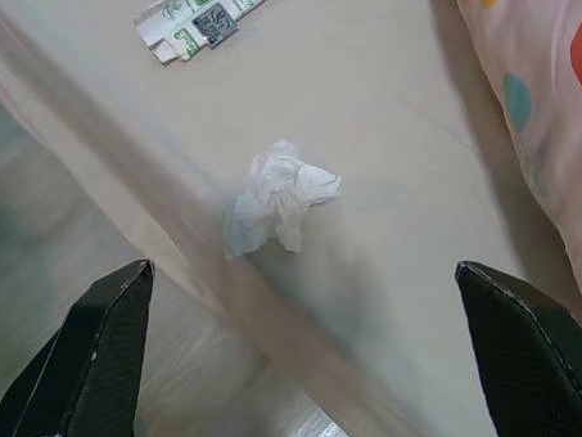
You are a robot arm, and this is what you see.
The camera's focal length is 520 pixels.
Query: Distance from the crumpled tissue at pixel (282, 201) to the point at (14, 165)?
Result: 27.9 in
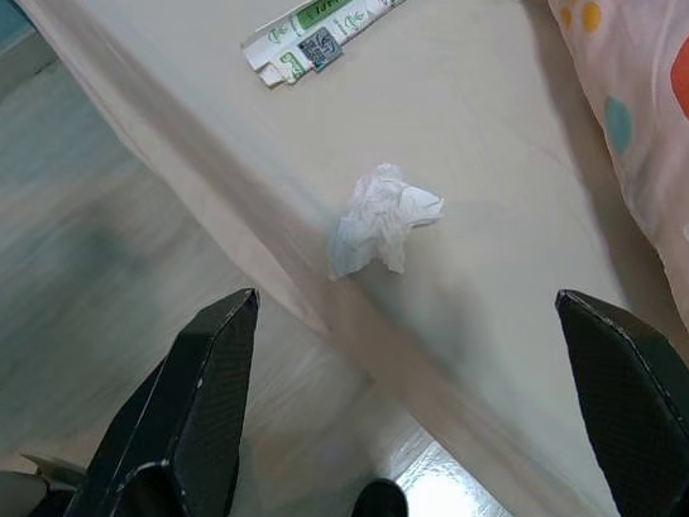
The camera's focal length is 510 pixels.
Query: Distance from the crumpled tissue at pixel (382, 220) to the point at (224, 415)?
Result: 8.8 in
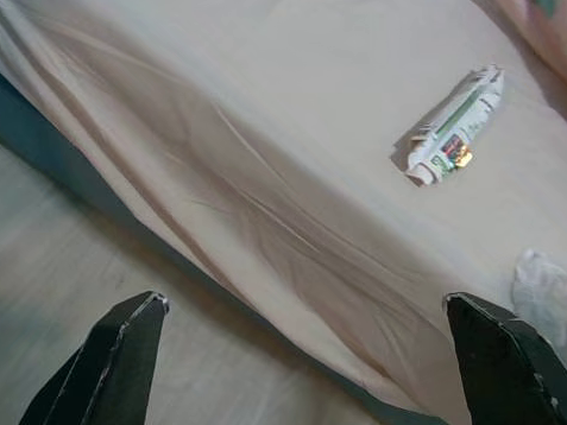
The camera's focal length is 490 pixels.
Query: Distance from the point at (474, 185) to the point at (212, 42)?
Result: 9.6 in
